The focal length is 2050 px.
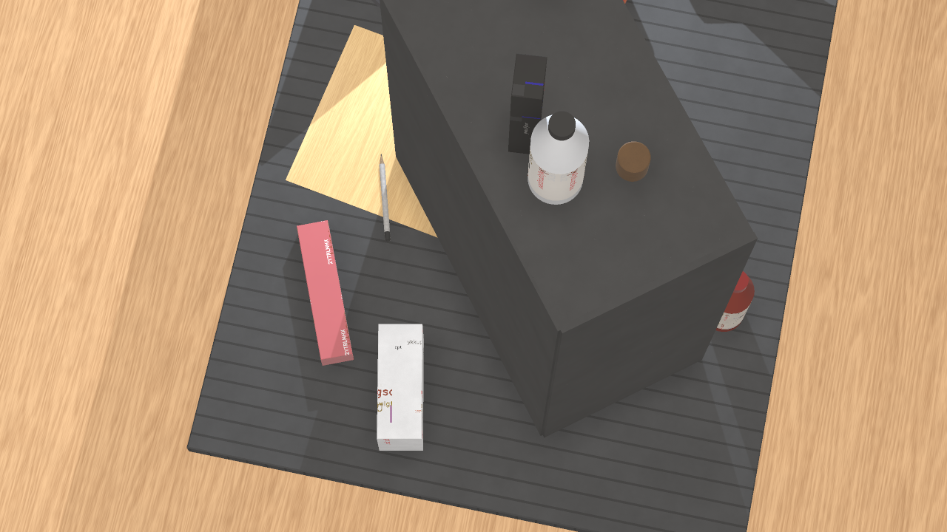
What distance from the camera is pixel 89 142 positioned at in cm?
389.6

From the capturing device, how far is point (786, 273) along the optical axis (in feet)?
9.924

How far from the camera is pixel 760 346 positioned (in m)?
2.993

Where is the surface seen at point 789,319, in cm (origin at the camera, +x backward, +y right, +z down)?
(-380.1, 58.7, 10.0)

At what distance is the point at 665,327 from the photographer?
2637 millimetres

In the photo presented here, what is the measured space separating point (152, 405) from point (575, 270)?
5.079ft

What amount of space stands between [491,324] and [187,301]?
1.061m

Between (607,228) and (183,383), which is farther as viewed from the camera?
(183,383)

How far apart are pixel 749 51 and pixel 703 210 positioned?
767 mm

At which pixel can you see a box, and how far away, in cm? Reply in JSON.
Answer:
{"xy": [325, 292], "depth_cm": 297.7}

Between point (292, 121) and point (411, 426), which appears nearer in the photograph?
point (411, 426)

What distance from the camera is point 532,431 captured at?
2.957 meters

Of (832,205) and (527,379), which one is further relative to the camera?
(832,205)

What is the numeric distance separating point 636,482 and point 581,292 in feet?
2.045

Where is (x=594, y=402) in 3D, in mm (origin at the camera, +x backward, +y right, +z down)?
(-2886, 170, 192)

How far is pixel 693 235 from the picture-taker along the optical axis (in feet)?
7.909

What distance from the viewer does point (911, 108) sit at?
3.919 metres

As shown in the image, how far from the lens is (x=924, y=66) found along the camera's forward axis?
3944mm
